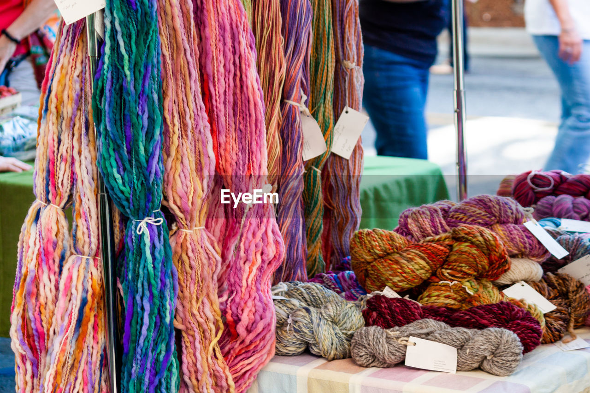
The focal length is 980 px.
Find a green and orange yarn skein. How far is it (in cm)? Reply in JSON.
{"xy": [426, 258], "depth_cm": 162.7}
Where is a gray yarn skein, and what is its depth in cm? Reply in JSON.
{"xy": [466, 342], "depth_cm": 151.4}
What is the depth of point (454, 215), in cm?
172.1
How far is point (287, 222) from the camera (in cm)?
173.1
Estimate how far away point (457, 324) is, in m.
1.57
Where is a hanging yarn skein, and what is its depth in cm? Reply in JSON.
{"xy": [83, 257], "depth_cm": 145.4}
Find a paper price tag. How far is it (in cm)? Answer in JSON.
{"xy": [431, 355], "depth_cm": 150.8}
